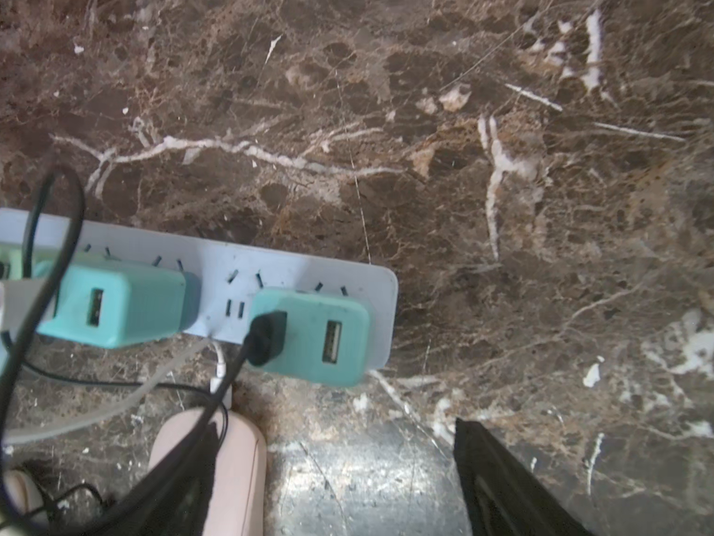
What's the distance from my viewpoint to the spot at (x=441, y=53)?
0.175 meters
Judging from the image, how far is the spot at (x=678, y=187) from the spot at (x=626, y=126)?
0.037 meters
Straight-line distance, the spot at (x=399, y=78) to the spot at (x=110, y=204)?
0.191 meters
